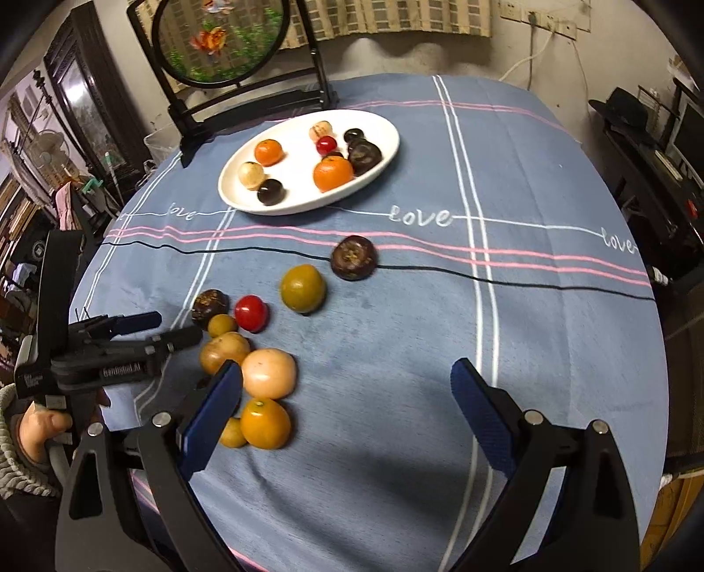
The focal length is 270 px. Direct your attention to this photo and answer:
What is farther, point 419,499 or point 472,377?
point 419,499

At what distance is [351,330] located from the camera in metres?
0.221

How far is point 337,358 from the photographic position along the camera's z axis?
21.0 centimetres

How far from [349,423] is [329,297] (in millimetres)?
111

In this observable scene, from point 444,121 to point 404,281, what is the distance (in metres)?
0.295

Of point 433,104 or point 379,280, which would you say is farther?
point 433,104

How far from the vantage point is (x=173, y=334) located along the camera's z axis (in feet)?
0.566

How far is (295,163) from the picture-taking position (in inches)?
14.23

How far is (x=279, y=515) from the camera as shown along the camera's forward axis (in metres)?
0.145

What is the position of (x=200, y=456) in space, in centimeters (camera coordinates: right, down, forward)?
(-4.8, 5.5, 6.5)

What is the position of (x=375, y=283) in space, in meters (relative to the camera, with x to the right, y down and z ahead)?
(0.024, -0.004, 0.239)

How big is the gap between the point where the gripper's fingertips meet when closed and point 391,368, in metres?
0.078

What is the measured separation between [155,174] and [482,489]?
79.2 cm

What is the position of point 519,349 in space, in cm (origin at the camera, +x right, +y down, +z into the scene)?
(13.1, 4.8, 17.5)

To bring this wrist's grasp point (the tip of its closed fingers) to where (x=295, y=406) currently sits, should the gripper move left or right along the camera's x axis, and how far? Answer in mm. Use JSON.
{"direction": "left", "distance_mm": 43}

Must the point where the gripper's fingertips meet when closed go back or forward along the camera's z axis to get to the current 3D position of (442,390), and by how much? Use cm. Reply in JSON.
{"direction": "forward", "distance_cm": 4.9}

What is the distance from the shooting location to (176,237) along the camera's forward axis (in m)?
0.340

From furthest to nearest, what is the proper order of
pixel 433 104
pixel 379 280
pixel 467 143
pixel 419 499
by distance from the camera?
pixel 433 104 → pixel 467 143 → pixel 379 280 → pixel 419 499

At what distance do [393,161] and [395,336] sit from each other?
23.3cm

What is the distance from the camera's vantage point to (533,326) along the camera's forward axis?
18.0cm

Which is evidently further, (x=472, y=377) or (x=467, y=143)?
(x=467, y=143)

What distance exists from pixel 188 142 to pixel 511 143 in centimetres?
64.5

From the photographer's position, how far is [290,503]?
0.152 meters

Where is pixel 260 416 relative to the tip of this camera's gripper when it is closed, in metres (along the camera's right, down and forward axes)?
(-0.063, 0.053, 0.037)

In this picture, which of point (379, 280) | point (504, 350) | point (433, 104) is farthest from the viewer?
point (433, 104)

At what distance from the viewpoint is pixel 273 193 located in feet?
0.989

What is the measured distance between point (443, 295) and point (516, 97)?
50.1 centimetres
